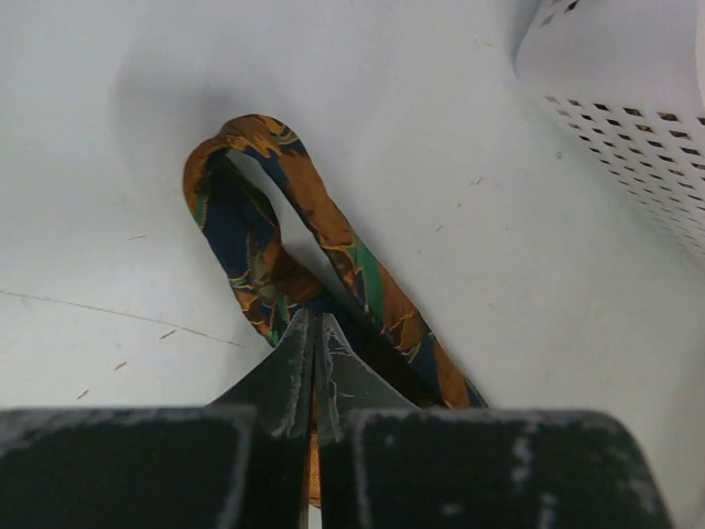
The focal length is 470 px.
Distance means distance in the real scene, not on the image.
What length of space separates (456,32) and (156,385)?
19.2 cm

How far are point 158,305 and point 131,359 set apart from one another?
2.2cm

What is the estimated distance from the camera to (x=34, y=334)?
14.8cm

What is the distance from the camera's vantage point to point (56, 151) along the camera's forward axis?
14.2cm

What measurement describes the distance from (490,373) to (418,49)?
6.73 inches

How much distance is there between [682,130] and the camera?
170mm

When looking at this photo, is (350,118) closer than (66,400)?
No

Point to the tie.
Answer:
(261, 211)

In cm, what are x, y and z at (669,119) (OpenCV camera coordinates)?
(11.0, -5.1, 17.1)

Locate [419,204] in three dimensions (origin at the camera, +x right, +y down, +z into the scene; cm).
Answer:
(3.0, -2.7, 21.8)

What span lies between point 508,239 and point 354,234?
100 millimetres

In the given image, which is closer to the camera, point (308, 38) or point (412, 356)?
point (308, 38)

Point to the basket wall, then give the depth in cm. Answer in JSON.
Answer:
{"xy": [666, 155], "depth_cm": 19.5}

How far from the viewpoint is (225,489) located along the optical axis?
0.030 m

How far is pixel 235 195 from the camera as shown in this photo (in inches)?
6.54

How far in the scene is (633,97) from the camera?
171 millimetres

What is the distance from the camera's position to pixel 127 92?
0.149m

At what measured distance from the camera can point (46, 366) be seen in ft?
0.499

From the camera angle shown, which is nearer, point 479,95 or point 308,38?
point 308,38
